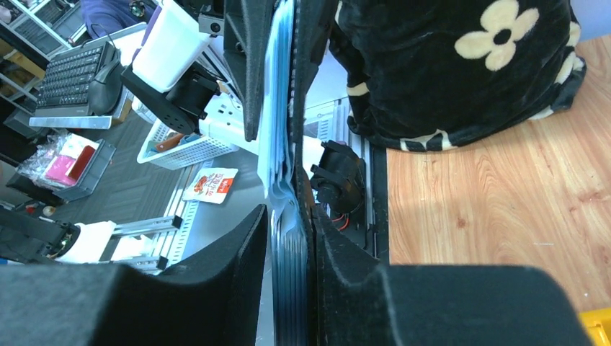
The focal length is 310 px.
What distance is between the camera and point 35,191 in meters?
3.247

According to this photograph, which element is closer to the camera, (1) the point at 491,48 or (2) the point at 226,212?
(1) the point at 491,48

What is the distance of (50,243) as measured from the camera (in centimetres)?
80.6

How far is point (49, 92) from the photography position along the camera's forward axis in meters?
0.694

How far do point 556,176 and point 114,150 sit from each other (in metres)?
3.877

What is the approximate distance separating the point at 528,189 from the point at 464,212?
0.096 meters

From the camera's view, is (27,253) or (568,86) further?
(27,253)

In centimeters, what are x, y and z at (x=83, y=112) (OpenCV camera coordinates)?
(-39.7, -10.7, 55.7)

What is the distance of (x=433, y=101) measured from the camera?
0.493 meters

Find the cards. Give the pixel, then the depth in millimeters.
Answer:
[278, 137], 95 millimeters

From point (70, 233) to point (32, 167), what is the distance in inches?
118.69

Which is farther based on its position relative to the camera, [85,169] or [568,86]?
[85,169]

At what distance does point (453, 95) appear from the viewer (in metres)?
0.476

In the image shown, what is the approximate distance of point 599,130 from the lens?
47.0cm

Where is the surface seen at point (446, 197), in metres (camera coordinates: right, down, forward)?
(0.243, 0.045, 0.522)

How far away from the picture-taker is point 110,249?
88.0cm

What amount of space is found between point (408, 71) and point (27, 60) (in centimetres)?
484.4

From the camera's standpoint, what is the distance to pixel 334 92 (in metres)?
0.786
